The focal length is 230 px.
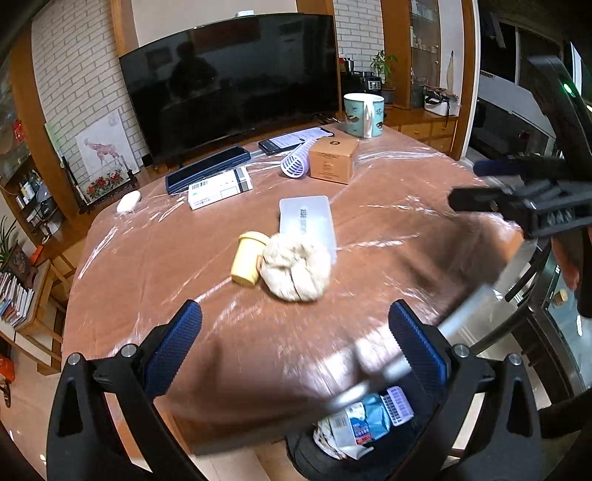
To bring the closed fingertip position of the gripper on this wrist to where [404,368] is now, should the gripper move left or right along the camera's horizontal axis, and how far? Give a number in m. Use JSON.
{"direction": "right", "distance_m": 0.075}

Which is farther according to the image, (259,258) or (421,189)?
(421,189)

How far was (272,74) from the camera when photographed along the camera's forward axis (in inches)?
40.54

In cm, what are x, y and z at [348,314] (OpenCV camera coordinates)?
(4.5, 6.0, 17.6)

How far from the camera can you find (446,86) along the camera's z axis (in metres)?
1.509

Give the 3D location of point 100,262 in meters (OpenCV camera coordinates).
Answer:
(-0.294, 0.031, 0.251)

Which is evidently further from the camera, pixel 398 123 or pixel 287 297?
pixel 398 123

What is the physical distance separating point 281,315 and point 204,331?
0.070 meters

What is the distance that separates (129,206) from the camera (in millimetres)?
325

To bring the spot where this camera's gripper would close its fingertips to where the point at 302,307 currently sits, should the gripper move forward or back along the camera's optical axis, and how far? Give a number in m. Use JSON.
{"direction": "forward", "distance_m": 0.056}

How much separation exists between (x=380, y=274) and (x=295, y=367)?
0.364 feet

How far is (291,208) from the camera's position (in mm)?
238

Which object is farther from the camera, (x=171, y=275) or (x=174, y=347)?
(x=171, y=275)

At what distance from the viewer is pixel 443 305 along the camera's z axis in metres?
0.165

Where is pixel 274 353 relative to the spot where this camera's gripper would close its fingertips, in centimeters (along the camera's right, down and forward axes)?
(-1.5, 5.2, 3.0)

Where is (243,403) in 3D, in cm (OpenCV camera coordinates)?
(-3.7, 11.8, 13.3)

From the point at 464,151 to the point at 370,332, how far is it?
2.704 metres

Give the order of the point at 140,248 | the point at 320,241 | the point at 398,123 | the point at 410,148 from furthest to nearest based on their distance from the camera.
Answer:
the point at 398,123, the point at 410,148, the point at 140,248, the point at 320,241

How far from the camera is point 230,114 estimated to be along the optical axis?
1.104 metres

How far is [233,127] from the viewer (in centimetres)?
116.4

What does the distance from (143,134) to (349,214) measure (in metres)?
1.231

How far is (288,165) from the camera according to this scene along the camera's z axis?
311 millimetres

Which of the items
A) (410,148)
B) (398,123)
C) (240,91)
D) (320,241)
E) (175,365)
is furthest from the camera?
(398,123)

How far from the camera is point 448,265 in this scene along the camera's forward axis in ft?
0.629

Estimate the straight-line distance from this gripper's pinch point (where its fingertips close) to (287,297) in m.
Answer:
0.050

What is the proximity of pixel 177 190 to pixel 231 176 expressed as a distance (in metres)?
0.099

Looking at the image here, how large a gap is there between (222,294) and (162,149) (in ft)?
3.988
